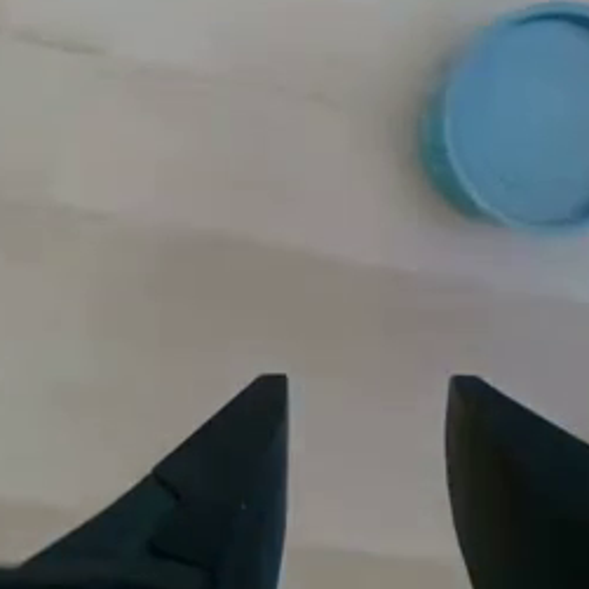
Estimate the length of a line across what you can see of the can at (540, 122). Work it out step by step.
Real size ≈ 6.3 cm
Edges: (540, 5), (540, 228)
Size in pixels = 228 - 5 = 223 px
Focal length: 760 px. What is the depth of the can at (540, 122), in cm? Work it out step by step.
Depth = focal length · real size / size in pixels = 760 · 6.3 / 223 = 21.5 cm
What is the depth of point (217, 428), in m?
0.08
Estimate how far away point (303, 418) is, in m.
0.25
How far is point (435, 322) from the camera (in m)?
0.25
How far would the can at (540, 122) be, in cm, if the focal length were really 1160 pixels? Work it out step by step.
Depth = focal length · real size / size in pixels = 1160 · 6.3 / 223 = 32.8 cm
